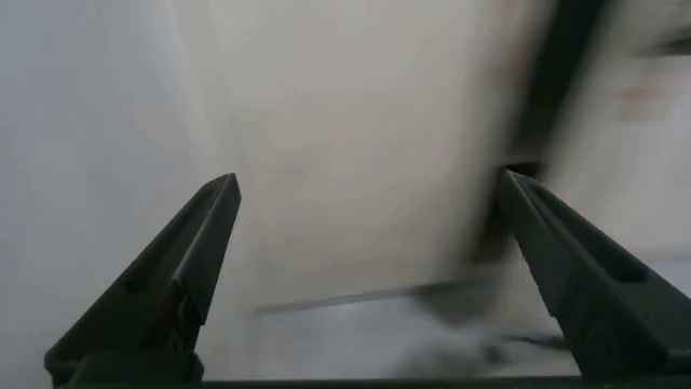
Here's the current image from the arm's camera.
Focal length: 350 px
need distance the spot at 683,131 to the spot at 624,37
I need it in centimetres. Answer: 23.9 centimeters.
How far from the camera would you say the spot at 624,37 is, in centimetres? Answer: 43.0 centimeters.
Quick one: the spot at 683,131 or the spot at 474,66, which is farther out from the camera? Answer: The spot at 683,131.
What distance separates the spot at 472,65 from the camera, in centimetres? Answer: 42.4 centimeters.
Estimate the camera's range to the spot at 527,366. I need it in centimetres. Answer: 73.7 centimeters.
How far away does the spot at 410,149 sit from the point where this was shot, in centimetres? Answer: 49.4 centimeters.
Could you tell me how far apart the spot at 474,66 and the spot at 472,65 really are, in centimetres? Answer: 0.3 centimeters.
For this image, is the spot at 334,184 less than 37 centimeters away from the camera? (yes/no) Answer: No.
